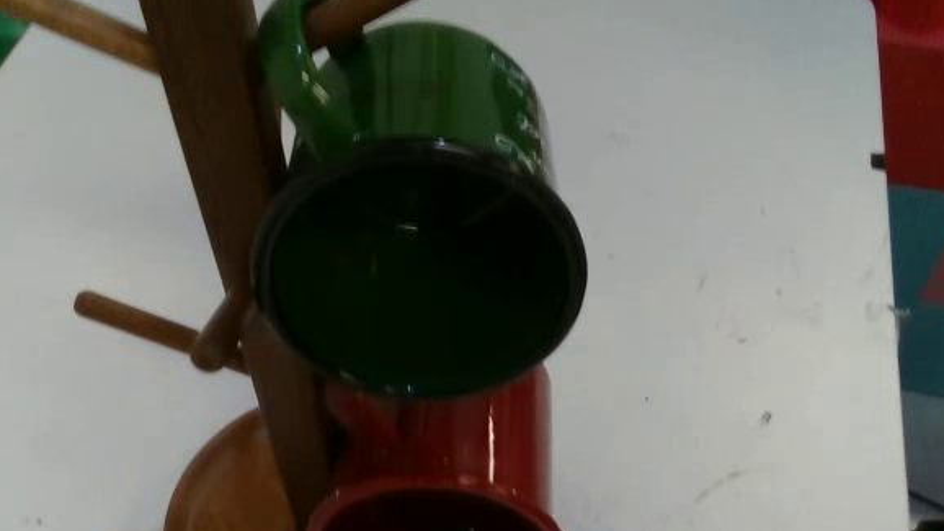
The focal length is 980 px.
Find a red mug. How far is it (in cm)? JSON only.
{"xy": [428, 469], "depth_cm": 34.4}
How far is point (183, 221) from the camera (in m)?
0.599
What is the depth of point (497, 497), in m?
0.348
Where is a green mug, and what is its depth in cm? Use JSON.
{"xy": [420, 260], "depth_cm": 32.2}
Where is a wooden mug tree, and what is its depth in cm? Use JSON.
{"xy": [245, 497], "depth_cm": 47.1}
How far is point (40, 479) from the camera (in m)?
0.497
